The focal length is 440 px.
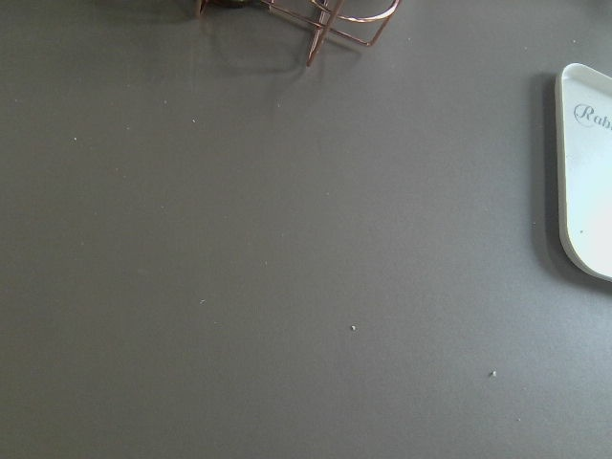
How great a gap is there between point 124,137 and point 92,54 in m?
0.064

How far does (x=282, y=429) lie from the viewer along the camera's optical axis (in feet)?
0.867

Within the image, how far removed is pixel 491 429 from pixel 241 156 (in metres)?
0.257

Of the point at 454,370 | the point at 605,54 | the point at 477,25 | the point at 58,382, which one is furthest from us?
the point at 605,54

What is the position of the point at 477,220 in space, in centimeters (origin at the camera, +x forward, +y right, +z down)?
(35.8, 13.8, -0.9)

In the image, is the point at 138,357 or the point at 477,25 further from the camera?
the point at 477,25

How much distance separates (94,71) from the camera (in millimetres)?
292

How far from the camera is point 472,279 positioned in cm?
34.0

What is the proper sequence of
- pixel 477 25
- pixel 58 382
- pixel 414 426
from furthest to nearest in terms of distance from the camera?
pixel 477 25 > pixel 414 426 > pixel 58 382

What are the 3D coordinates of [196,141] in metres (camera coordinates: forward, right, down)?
(0.301, -0.074, -0.062)

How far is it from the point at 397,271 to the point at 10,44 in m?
0.295

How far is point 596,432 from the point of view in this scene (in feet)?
1.100

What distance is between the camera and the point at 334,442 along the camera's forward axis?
0.272m

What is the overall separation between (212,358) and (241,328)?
0.079 feet

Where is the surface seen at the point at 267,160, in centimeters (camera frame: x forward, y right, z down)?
(31.4, -2.8, -5.1)

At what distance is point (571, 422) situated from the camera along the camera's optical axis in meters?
0.331

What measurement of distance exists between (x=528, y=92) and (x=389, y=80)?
152 mm

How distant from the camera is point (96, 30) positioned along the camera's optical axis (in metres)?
0.301

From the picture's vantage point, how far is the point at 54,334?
24.1 centimetres

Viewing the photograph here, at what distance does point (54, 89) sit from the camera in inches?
11.02

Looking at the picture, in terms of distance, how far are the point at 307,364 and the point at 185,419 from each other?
0.078 metres

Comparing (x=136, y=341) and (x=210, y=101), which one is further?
(x=210, y=101)

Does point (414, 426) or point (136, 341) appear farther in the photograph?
point (414, 426)
